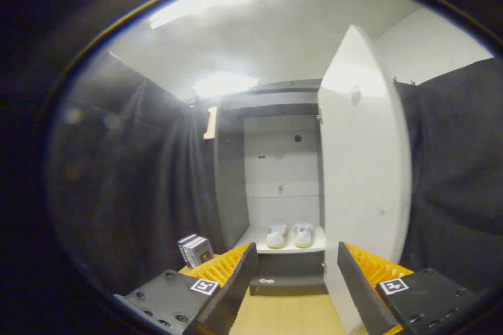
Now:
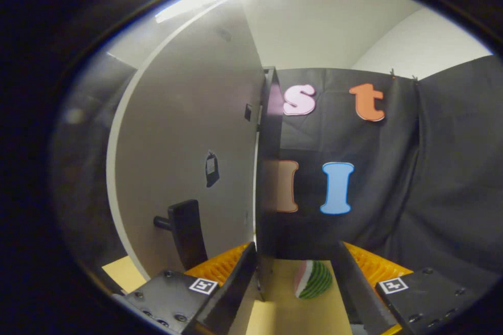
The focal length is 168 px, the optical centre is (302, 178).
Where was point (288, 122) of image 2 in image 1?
hidden
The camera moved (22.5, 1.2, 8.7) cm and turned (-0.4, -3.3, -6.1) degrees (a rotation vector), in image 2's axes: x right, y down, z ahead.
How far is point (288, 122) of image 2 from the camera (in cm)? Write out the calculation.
In image 1: hidden, so can't triangulate
Depth by eye ≈ 88.4 cm
